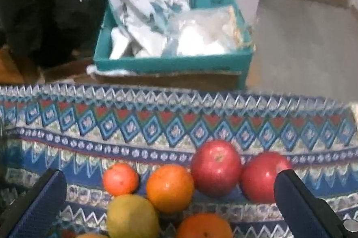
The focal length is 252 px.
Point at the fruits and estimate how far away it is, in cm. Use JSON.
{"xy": [170, 204], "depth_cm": 27.9}
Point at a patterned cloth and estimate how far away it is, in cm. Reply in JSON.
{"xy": [141, 119], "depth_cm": 39.6}
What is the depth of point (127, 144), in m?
0.379
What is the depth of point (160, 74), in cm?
54.6
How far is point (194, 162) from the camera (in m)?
0.316
